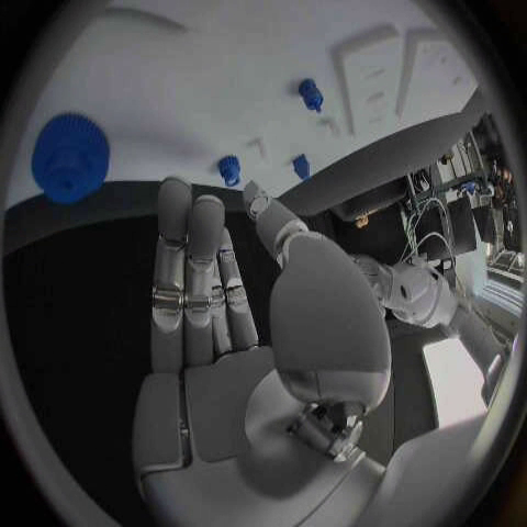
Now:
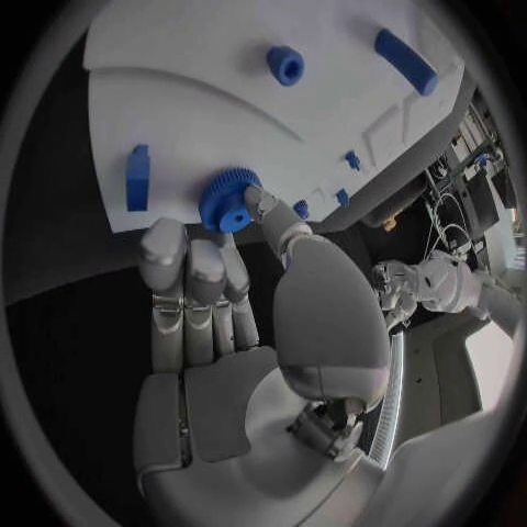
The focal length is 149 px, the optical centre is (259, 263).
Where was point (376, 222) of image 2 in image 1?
[349, 215]
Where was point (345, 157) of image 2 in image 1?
[299, 87]
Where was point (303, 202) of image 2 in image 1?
[234, 158]
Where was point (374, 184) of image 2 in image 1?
[351, 166]
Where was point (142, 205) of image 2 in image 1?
moved
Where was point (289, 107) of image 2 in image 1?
out of view
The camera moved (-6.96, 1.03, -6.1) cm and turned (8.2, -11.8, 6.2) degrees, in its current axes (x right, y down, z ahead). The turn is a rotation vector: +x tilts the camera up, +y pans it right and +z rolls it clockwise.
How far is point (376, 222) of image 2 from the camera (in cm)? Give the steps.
Match in image 1: (349, 215)
Lens distortion: too large to triangulate
Estimated depth ≈ 102.4 cm
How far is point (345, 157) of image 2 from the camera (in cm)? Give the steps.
Match in image 1: (299, 87)
Lens distortion: too large to triangulate
Estimated depth ≈ 14.8 cm
